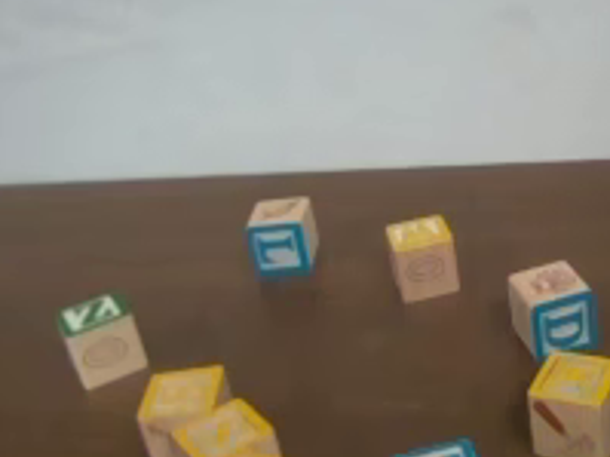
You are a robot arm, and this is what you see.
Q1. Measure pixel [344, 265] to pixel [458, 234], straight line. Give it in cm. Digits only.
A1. 6.7

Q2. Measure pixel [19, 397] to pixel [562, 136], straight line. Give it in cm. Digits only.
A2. 34.1

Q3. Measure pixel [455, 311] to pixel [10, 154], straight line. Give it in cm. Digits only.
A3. 38.8

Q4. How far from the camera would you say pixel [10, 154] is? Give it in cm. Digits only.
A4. 75.2

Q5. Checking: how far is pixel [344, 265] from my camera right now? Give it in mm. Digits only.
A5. 558

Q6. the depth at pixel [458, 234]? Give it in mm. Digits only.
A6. 564

